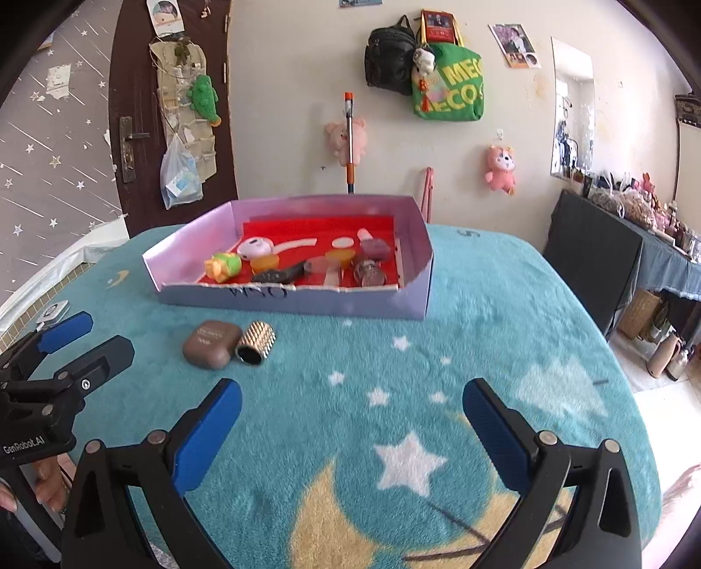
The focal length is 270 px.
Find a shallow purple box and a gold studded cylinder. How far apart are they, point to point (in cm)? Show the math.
Shallow purple box: pixel (174, 261), depth ≈ 29.4 cm
Gold studded cylinder: pixel (254, 346), depth ≈ 19.0 cm
Difference in the image plane ≈ 18.2 cm
Depth difference = 29.4 - 19.0 = 10.4 cm
Distance = √(difference in the image plane² + depth difference²) = √(18.2² + 10.4²) = 21.0 cm
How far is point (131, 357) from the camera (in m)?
0.109
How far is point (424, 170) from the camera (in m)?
1.160
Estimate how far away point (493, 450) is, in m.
0.074
